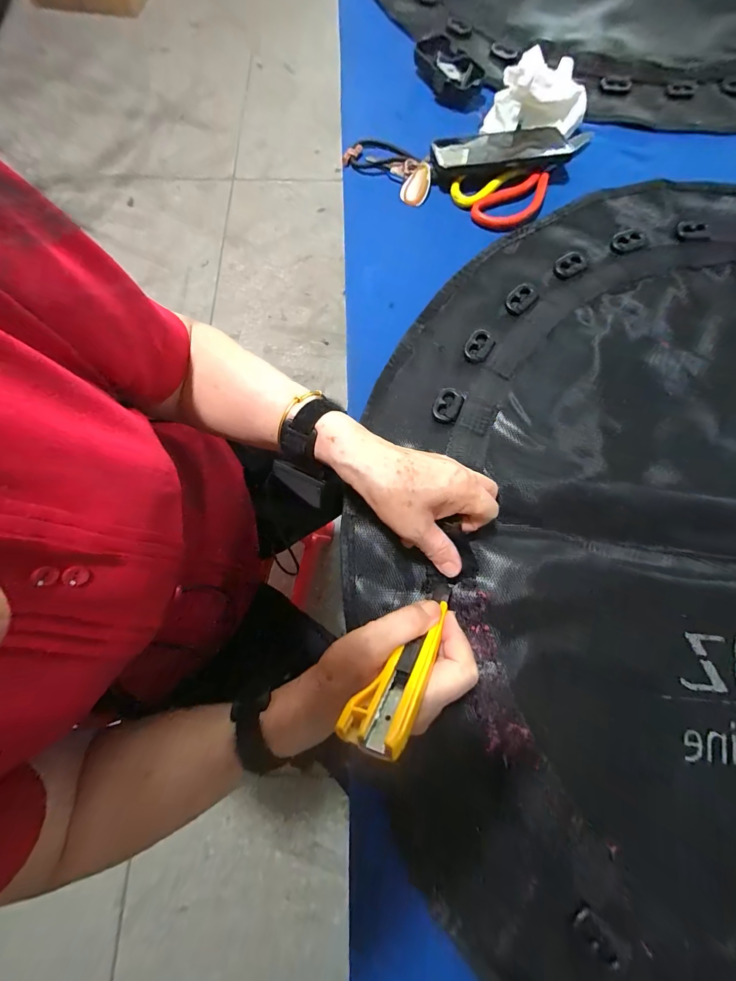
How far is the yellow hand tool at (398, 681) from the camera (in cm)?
25.3
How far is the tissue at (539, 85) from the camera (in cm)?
44.8
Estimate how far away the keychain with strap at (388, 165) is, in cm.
45.3
